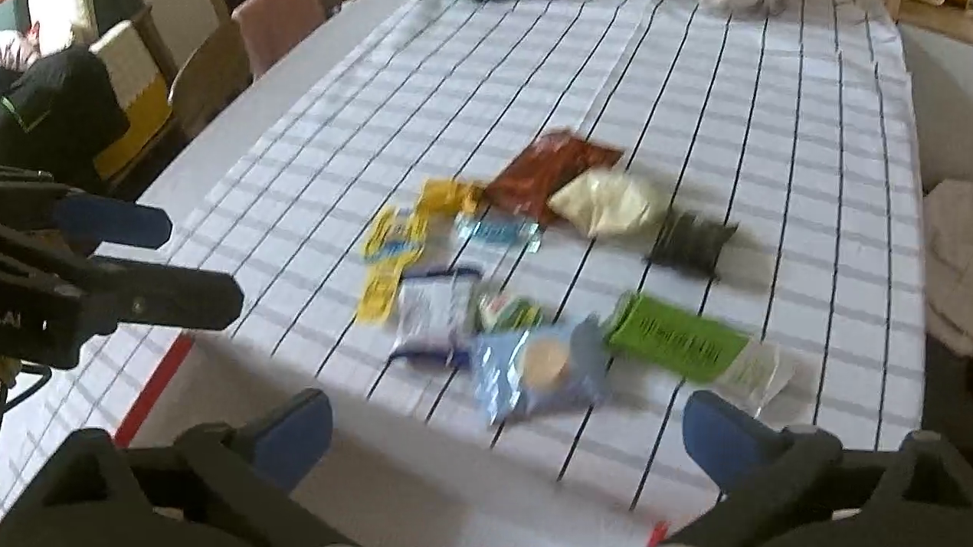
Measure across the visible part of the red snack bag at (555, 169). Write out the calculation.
Actual span ~ 8.4 cm
Edges: (510, 213), (586, 140)
Apparent span = sqrt((586 - 510)**2 + (213 - 140)**2) = 105 px
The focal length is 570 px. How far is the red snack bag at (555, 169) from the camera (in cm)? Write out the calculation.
Depth = focal length * actual span / apparent span = 570 * 8.4 / 105 = 45.6 cm
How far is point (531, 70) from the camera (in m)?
0.61
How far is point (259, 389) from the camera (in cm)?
33.5
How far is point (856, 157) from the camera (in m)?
0.46
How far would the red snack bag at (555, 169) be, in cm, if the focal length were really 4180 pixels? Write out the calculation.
Depth = focal length * actual span / apparent span = 4180 * 8.4 / 105 = 334.4 cm
